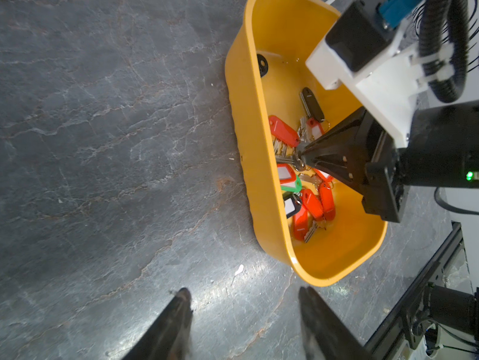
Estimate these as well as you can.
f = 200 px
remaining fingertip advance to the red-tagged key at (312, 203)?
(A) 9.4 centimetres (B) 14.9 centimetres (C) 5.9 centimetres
(B)
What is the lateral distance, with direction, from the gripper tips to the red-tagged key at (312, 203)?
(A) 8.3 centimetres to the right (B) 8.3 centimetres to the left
(A)
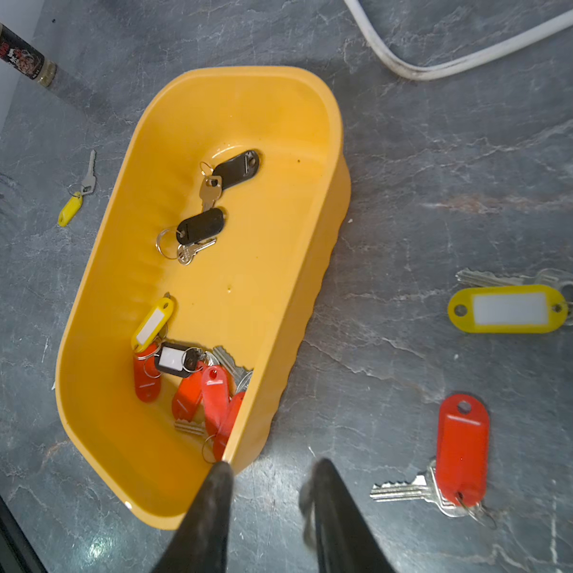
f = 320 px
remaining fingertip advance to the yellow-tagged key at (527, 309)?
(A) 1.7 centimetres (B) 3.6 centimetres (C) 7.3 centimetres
(C)
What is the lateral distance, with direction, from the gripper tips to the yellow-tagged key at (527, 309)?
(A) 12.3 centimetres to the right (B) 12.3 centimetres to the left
(A)
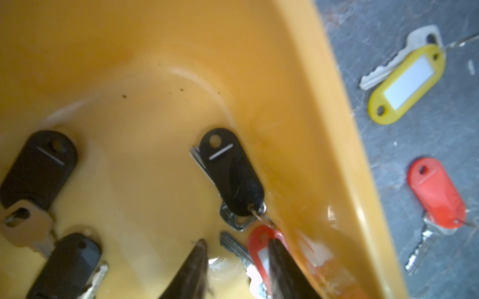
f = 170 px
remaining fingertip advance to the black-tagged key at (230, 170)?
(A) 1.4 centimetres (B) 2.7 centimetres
(A)
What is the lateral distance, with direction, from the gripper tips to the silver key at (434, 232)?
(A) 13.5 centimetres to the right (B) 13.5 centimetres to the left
(A)
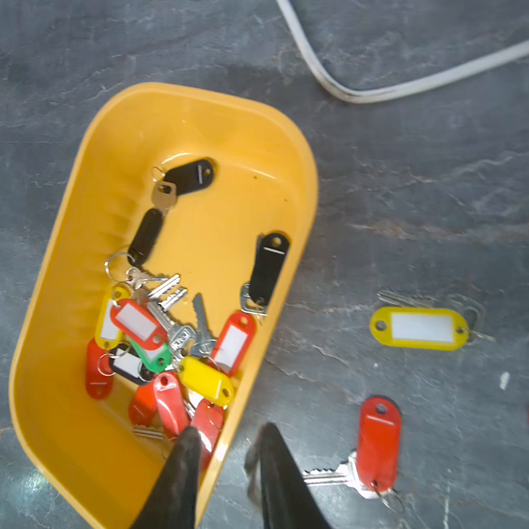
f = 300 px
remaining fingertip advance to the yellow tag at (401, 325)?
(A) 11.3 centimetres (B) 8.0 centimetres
(B)
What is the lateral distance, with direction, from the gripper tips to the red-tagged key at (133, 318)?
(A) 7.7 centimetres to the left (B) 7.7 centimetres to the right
(A)
